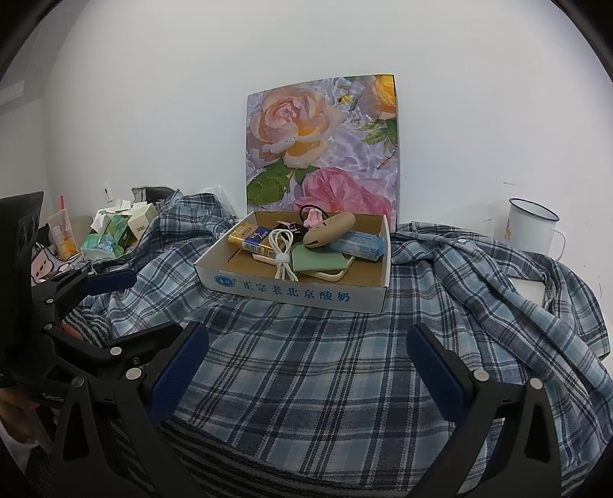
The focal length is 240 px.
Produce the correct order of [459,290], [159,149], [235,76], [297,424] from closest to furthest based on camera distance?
[297,424]
[459,290]
[235,76]
[159,149]

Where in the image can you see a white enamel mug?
[531,226]

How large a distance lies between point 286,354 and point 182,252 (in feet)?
0.902

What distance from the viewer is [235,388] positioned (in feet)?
0.592

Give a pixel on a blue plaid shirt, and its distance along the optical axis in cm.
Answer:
(326, 368), 19.6 cm

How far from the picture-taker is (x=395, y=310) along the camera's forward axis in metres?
0.250

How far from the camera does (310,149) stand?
1.283ft

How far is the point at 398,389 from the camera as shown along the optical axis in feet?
0.541

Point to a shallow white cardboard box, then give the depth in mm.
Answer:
(295, 293), 259 mm

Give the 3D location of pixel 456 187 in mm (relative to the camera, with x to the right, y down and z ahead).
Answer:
(293, -134, 377)

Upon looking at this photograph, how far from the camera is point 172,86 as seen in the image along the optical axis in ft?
1.444

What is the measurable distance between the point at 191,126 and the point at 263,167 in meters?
0.269

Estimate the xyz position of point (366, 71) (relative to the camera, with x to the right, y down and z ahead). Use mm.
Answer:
(112, -338, 323)

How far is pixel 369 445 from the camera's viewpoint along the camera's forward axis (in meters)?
0.127

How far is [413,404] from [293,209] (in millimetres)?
372

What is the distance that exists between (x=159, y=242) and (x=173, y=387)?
42.8 centimetres

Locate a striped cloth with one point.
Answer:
(238, 460)

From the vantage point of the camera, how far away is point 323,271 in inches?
12.13

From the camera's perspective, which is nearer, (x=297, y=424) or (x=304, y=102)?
(x=297, y=424)

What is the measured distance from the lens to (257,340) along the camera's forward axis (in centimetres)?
22.6

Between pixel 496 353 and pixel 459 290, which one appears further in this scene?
pixel 459 290
